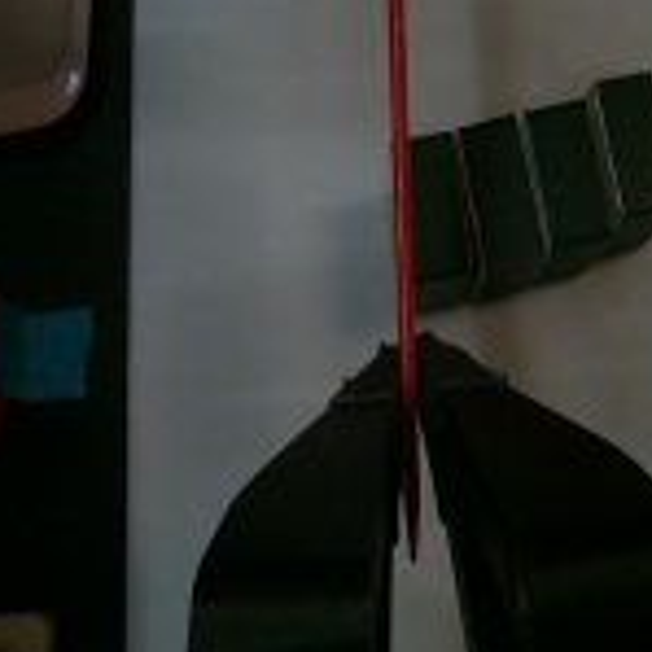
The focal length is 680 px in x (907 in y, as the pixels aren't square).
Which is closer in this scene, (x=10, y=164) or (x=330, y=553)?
(x=330, y=553)

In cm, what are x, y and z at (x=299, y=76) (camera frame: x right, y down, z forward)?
(-1.1, -7.8, 27.9)

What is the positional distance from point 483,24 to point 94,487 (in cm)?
20.8

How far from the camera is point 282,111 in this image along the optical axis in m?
0.28

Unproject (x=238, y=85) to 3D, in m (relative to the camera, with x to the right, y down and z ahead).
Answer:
(-0.036, -0.075, 0.282)

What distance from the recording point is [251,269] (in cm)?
26.6

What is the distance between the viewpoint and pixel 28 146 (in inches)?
11.44

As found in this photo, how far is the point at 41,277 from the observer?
27.9cm

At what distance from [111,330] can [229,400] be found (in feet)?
0.17

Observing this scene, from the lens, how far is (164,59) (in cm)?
28.9

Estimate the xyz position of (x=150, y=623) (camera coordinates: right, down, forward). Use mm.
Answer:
(-60, 77, 248)

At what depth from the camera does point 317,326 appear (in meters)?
0.26

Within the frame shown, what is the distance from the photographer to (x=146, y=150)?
11.09 inches

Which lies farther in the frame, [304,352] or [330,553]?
[304,352]

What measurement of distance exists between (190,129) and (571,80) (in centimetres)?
15.9

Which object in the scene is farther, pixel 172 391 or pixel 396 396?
pixel 172 391

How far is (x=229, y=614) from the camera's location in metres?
0.07

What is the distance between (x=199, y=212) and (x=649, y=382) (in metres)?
0.18

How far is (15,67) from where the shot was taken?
30.0 centimetres

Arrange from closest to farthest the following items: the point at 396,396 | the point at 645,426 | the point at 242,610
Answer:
the point at 242,610 < the point at 396,396 < the point at 645,426

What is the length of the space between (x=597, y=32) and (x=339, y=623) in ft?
0.84

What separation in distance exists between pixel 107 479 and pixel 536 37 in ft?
0.71

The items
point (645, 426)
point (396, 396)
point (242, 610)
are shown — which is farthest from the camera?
point (645, 426)
